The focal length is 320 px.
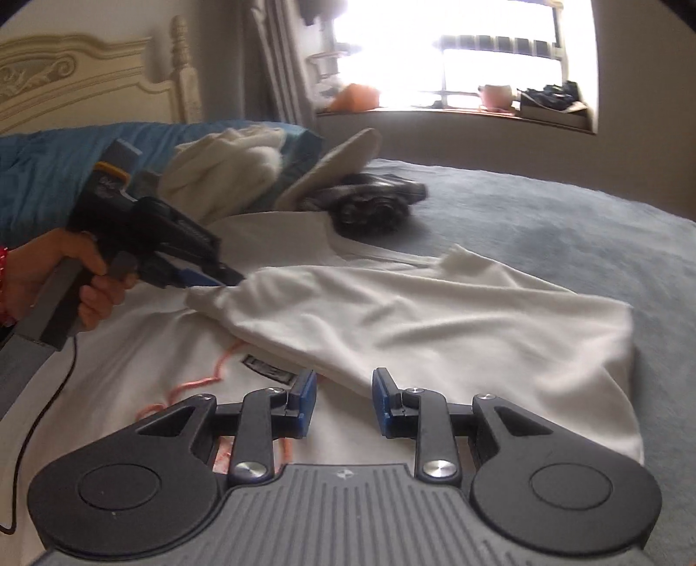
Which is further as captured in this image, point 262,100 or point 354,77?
point 354,77

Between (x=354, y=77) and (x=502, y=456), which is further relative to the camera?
(x=354, y=77)

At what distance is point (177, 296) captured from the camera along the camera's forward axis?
339 mm

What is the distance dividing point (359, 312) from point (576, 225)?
1.379 ft

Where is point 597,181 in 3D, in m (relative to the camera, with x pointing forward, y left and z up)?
(1.031, -1.094, 0.511)

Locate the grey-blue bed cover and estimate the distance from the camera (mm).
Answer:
(565, 227), 427 mm

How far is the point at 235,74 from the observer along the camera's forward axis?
133.4 cm

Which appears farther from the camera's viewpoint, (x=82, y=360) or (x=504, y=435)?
(x=82, y=360)

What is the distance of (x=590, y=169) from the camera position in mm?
1030

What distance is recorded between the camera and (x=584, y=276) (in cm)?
31.0

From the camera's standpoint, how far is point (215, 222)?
438mm

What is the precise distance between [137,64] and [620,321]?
1.621 meters

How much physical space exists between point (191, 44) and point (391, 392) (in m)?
1.743

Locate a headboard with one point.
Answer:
(65,87)

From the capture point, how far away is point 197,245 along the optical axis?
263 mm

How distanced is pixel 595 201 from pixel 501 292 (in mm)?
524

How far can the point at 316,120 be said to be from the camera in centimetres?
155.4

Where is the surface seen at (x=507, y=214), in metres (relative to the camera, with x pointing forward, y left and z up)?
(0.478, -0.268, 0.140)

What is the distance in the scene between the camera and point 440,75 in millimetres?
1705
